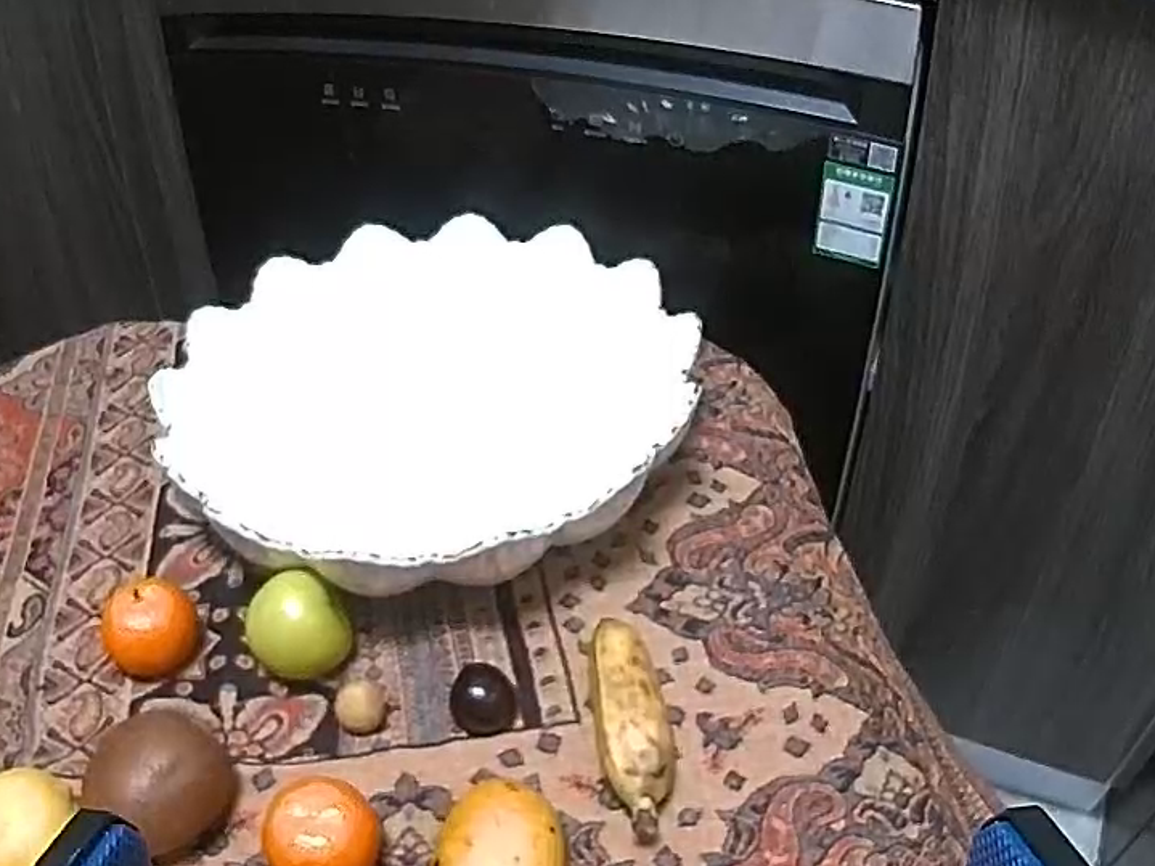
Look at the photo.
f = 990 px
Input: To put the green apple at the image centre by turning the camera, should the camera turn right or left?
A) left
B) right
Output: A
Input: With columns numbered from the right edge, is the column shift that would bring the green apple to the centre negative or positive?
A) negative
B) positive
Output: A
